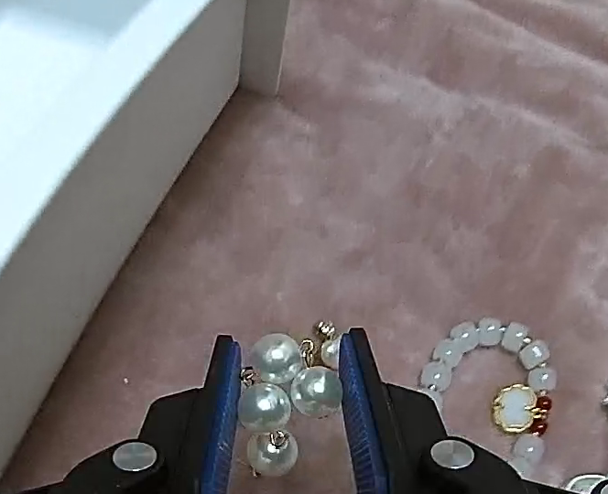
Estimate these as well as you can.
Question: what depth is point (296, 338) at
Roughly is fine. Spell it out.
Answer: Twenty centimetres

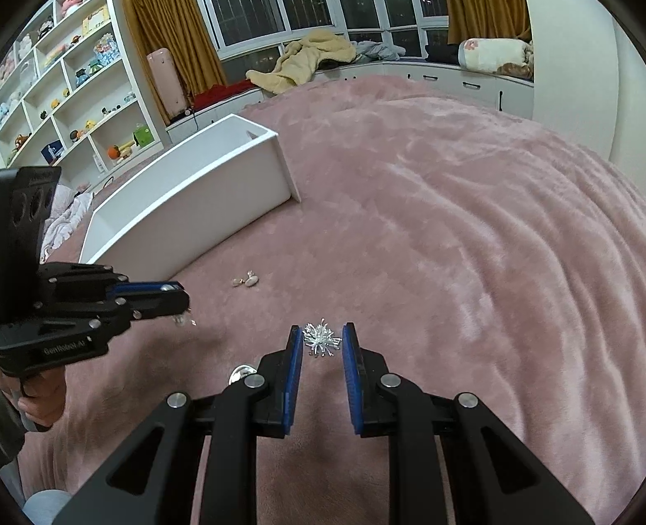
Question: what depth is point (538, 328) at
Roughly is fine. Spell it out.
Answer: Thirteen centimetres

